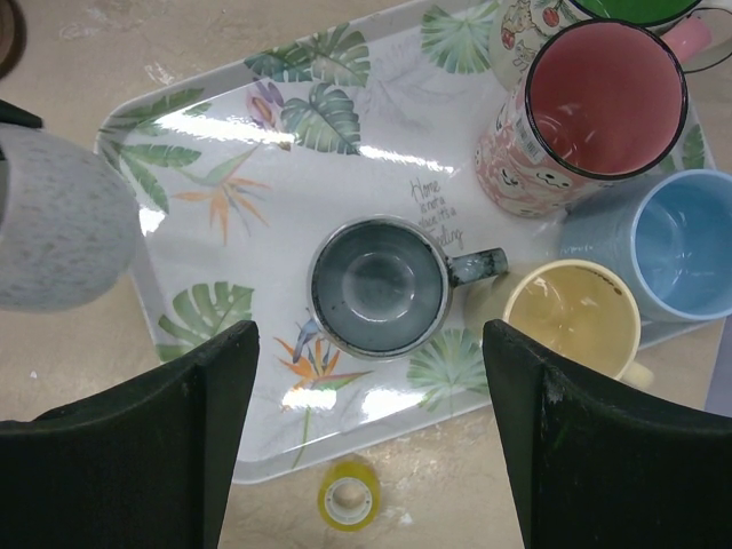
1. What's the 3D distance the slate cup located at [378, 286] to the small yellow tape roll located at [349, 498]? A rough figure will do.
17 centimetres.
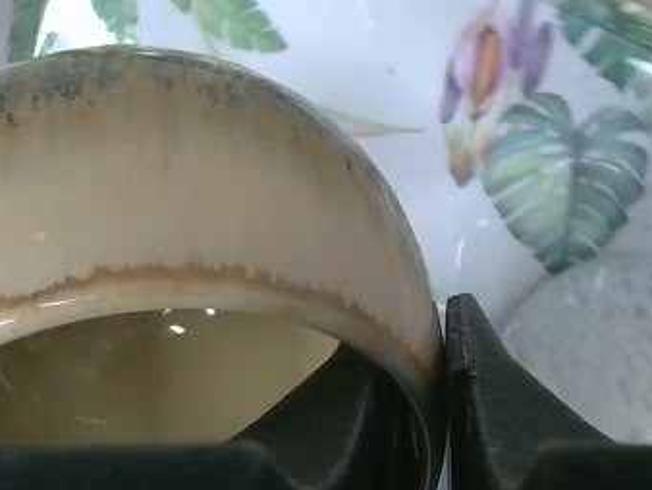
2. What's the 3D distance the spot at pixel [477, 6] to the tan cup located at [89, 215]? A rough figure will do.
16 centimetres.
